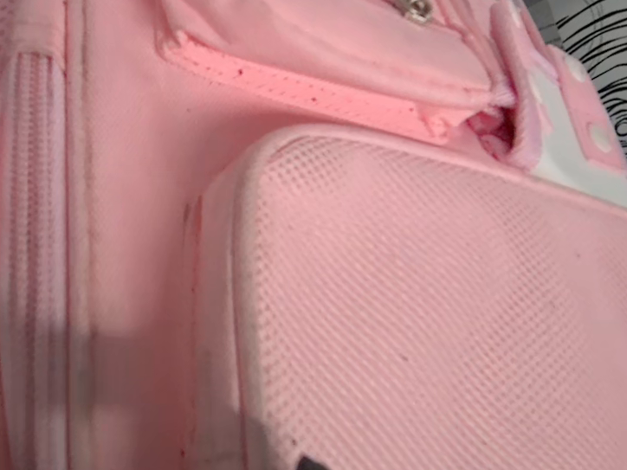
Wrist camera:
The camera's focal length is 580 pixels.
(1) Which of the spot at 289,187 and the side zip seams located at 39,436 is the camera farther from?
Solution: The spot at 289,187
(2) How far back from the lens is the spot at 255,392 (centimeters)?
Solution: 10.6 centimeters
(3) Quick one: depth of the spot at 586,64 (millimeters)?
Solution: 876 millimeters
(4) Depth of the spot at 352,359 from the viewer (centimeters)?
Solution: 12.5 centimeters
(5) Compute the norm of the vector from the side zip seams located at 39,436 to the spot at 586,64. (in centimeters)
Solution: 90.8 centimeters
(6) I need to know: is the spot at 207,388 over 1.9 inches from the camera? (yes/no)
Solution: Yes
